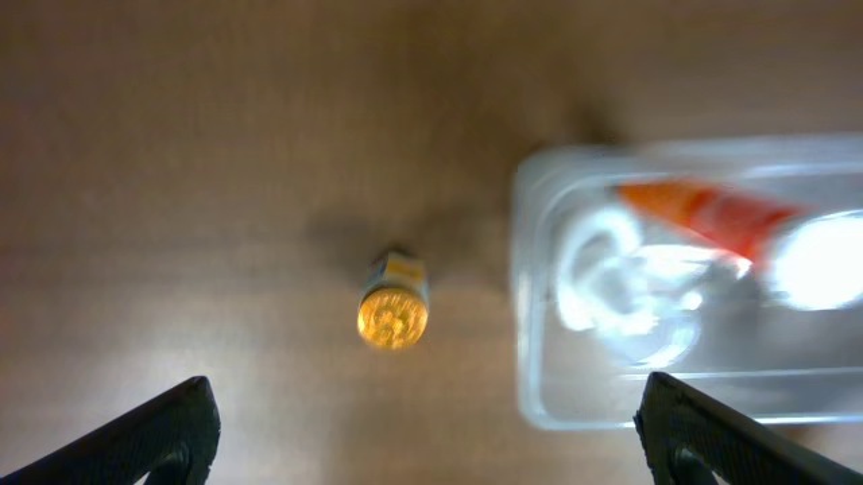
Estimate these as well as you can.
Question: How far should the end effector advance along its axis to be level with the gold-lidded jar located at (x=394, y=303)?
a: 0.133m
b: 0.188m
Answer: a

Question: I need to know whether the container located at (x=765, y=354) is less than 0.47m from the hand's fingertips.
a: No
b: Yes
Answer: b

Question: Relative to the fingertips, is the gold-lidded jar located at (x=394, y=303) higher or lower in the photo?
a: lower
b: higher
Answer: b

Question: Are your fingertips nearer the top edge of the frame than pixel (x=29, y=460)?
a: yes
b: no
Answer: a

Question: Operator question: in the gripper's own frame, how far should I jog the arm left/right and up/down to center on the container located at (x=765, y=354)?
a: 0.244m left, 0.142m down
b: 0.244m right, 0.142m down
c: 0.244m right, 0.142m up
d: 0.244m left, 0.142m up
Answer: b

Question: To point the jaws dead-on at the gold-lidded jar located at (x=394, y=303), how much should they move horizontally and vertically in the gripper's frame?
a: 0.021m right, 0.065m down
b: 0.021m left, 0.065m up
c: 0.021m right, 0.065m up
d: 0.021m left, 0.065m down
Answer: d

